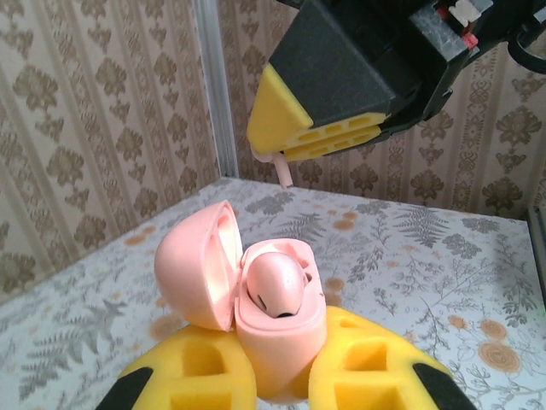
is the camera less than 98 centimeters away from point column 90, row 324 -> Yes.
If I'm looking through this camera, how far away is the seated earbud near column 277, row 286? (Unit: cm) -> Around 6.7 centimeters.
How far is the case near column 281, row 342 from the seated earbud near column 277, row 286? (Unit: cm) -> Around 1.0 centimeters.
